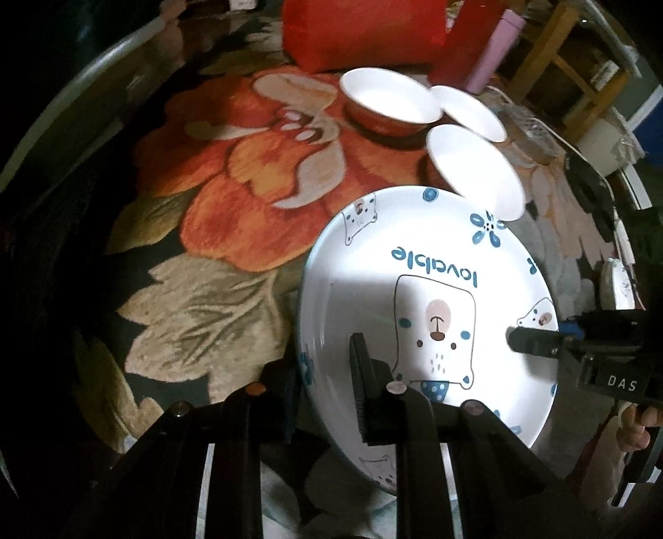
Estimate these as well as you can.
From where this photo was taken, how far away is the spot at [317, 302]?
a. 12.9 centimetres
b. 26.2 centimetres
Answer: a
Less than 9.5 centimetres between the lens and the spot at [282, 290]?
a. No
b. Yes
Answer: a
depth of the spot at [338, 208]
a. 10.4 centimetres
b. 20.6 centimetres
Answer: b
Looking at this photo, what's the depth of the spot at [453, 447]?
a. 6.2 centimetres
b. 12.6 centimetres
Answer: a
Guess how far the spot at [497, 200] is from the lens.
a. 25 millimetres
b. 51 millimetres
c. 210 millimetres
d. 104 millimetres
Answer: c
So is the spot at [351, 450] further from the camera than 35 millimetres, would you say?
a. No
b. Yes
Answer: b
